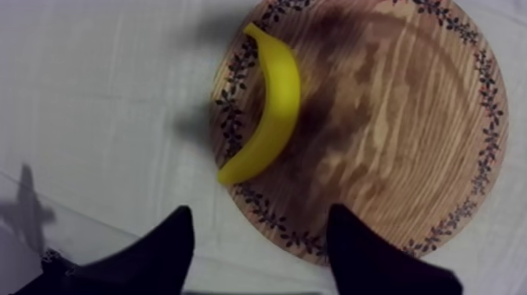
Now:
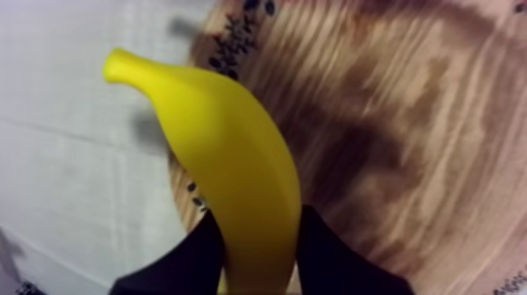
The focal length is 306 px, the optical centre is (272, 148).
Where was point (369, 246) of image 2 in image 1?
[341, 170]
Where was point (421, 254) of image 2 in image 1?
[382, 176]
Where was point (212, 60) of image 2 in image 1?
[243, 45]
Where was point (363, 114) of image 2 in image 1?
[329, 76]
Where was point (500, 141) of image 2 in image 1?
[422, 91]
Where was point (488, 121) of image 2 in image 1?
[410, 78]
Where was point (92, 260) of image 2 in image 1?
[128, 208]
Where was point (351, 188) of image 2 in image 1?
[326, 124]
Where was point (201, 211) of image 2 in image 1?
[228, 143]
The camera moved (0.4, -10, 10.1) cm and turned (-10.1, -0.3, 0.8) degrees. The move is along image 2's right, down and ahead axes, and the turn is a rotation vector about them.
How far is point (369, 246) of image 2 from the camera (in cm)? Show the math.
In image 1: (341, 170)
Lens distortion: too large to triangulate
Estimated depth ~ 19.4 cm
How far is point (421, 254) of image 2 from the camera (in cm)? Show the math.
In image 1: (382, 176)
Lens distortion: too large to triangulate
Estimated depth ~ 18.9 cm
